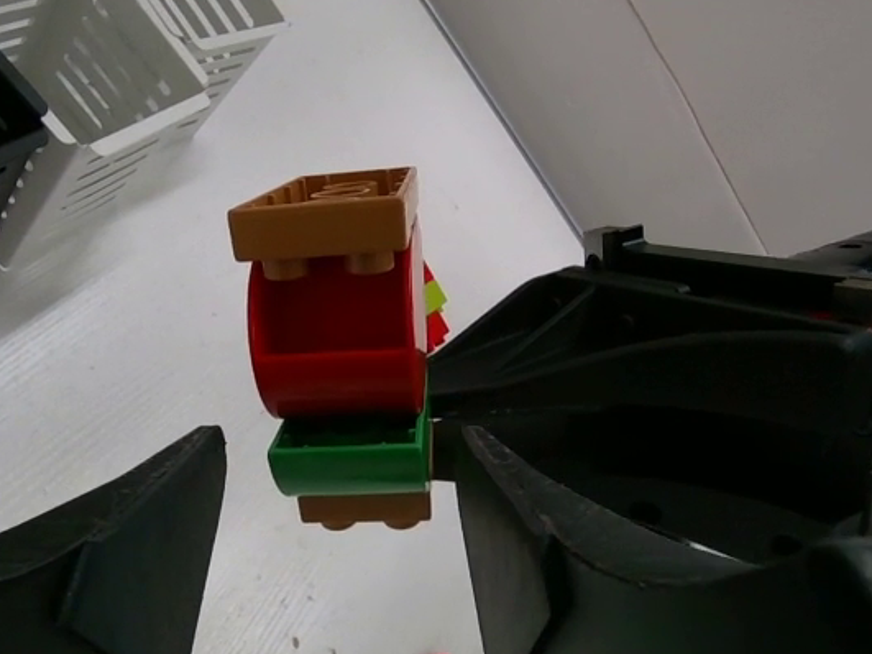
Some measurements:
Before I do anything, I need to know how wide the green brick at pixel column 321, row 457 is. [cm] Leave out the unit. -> 1.5
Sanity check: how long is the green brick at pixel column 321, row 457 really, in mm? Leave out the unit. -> 30
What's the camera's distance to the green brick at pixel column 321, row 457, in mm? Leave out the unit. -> 121
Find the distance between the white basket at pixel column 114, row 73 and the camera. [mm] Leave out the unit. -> 302
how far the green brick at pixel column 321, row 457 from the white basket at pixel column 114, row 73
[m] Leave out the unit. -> 0.264
